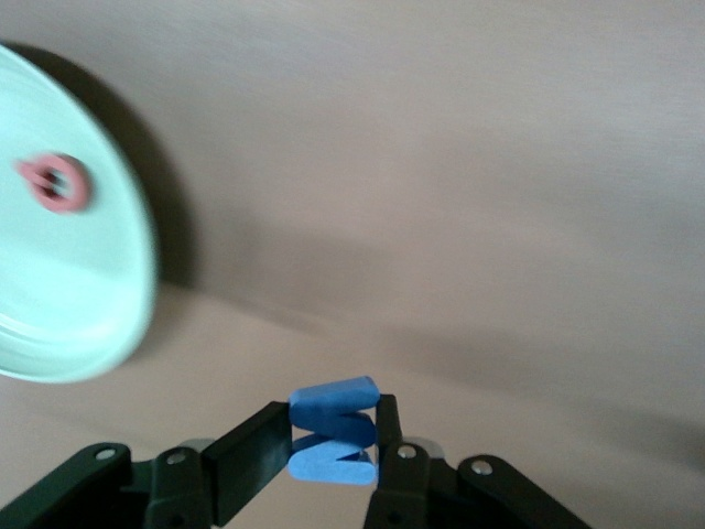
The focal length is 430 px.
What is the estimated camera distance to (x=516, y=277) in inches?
8.72

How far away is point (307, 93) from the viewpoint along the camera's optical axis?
0.204 m

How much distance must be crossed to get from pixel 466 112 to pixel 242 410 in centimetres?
22.8

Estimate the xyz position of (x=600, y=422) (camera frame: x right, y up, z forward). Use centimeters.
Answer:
(14.2, -8.9, 24.6)

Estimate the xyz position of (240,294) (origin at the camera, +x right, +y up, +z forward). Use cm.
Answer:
(-6.8, -1.5, 25.2)

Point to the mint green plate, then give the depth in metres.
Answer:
(66, 285), 0.264 metres

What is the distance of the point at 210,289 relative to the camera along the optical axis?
9.98 inches

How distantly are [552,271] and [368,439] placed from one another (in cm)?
13.2

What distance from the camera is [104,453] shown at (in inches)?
4.28

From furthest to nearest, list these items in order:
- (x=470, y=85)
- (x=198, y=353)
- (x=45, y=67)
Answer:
1. (x=198, y=353)
2. (x=45, y=67)
3. (x=470, y=85)

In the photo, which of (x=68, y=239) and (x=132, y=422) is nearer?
(x=68, y=239)

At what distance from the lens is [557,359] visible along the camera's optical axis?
0.773 ft

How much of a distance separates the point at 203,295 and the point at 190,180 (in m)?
0.069

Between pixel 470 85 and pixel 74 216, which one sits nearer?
pixel 470 85

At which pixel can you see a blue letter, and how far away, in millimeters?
[332, 429], 147 millimeters

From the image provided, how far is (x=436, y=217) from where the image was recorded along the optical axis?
0.709 feet

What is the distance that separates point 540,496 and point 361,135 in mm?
165

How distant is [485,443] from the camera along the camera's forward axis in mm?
264

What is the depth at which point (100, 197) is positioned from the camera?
0.779 ft
